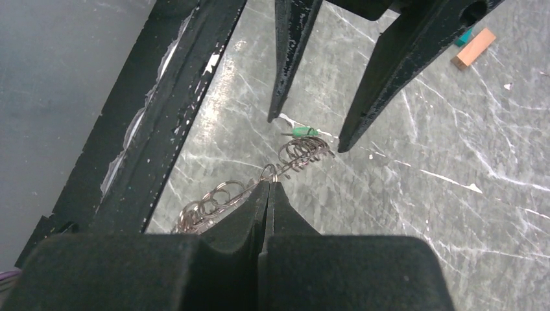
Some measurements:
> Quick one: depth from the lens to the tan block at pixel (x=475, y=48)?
435 mm
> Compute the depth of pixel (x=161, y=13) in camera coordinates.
410 mm
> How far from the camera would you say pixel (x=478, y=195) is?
413 mm
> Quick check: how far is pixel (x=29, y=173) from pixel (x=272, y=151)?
320 mm
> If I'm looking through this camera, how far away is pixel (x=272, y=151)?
398 mm
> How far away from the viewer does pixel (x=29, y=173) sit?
363 mm
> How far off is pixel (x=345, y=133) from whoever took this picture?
155 mm
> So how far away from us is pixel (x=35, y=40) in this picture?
391 mm
